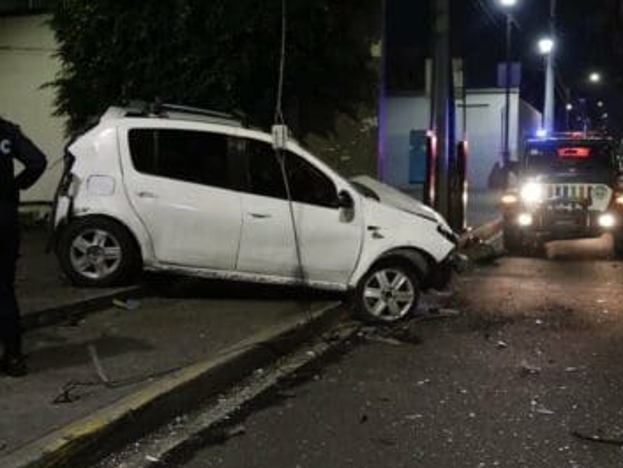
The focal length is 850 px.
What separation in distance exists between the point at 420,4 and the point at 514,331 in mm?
27116

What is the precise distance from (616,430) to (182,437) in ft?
8.17

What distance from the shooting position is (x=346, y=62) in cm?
1459

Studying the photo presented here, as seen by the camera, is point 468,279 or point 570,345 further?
point 468,279

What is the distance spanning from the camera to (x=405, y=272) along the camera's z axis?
7.78 m

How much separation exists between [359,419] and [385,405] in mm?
358

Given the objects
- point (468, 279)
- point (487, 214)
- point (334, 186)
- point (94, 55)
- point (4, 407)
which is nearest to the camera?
point (4, 407)

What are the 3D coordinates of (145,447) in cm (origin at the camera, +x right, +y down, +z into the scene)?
(-90, 115, 457)

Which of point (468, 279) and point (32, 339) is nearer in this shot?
point (32, 339)

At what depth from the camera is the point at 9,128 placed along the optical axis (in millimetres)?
5019

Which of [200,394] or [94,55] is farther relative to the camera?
[94,55]

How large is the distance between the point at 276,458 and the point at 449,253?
3.83 meters

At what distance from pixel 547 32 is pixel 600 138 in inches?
623

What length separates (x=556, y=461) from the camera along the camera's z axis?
14.8 feet

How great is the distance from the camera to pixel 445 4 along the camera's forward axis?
13237mm

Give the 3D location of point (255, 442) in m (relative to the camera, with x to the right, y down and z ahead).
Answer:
(-0.31, 1.14, 4.69)

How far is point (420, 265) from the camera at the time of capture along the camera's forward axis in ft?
25.4

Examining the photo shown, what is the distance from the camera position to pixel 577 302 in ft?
30.4

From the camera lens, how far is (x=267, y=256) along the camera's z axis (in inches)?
304

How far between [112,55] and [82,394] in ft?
30.6

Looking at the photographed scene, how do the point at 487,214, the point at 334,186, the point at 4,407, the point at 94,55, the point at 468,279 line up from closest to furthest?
the point at 4,407 → the point at 334,186 → the point at 468,279 → the point at 94,55 → the point at 487,214

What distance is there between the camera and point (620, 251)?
13.5 m

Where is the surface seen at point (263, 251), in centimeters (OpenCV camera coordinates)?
(-44, 16, 771)
